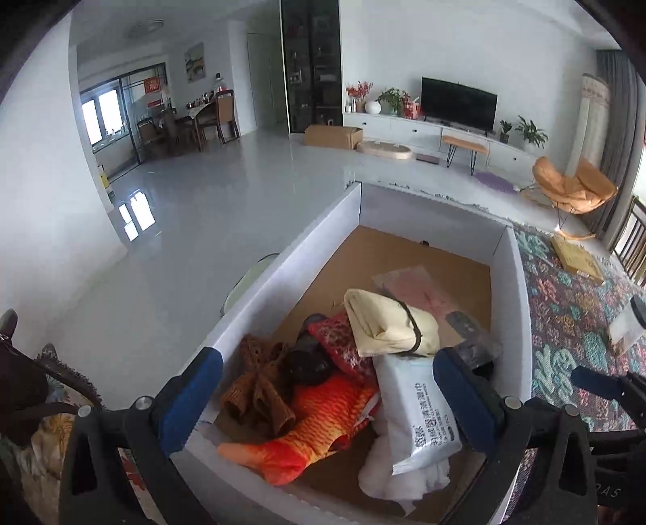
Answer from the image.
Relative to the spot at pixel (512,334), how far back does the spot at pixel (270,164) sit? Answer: Approx. 7.0 feet
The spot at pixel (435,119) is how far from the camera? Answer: Approx. 7.3 feet
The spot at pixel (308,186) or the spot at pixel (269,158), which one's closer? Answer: The spot at pixel (308,186)
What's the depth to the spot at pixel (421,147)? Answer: Approx. 7.9 feet
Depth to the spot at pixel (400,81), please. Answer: Approx. 6.9 feet
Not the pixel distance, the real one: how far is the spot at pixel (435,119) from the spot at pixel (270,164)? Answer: Approx. 6.3 feet
